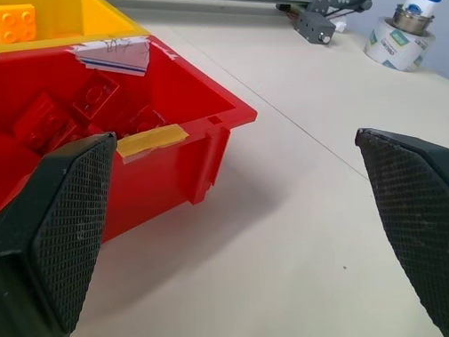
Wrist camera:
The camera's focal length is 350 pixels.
The distance between the lens and the paper label located at (111, 55) is 25.1 cm.
In reality, the paper label located at (111, 55) is 2.3 cm wide.
